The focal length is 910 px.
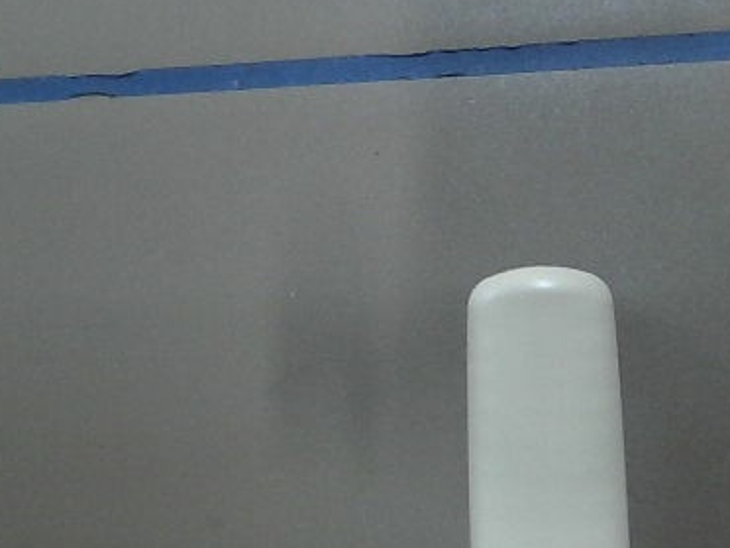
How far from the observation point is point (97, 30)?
1.140 feet

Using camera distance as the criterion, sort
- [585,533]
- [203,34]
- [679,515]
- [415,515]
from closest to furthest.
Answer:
[585,533] < [679,515] < [415,515] < [203,34]

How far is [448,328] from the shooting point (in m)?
0.30

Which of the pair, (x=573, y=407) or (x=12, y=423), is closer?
(x=573, y=407)

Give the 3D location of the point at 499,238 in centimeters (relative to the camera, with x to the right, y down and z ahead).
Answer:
(4.4, -1.2, 29.7)

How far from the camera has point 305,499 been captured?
0.30m

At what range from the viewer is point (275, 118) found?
1.062ft

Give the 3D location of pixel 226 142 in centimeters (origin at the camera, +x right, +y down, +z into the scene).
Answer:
(-4.9, -4.7, 32.7)

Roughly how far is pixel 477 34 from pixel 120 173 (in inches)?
5.38

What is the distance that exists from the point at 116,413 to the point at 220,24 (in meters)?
0.14

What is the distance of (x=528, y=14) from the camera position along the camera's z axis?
30.7 cm

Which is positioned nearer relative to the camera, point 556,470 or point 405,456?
point 556,470

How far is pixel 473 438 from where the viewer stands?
23.3 centimetres

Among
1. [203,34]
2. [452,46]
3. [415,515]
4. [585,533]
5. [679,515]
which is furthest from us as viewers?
[203,34]

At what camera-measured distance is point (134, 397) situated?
319 millimetres

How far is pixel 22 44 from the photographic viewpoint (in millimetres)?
354

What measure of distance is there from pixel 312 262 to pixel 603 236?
9.8 centimetres

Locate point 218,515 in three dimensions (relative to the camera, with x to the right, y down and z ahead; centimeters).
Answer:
(-4.8, 7.9, 30.4)

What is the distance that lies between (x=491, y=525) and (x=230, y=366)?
12.0cm

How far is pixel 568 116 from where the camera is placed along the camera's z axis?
29.8cm

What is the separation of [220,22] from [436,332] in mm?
140

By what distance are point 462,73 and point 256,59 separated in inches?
2.96

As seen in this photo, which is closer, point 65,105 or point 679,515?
point 679,515
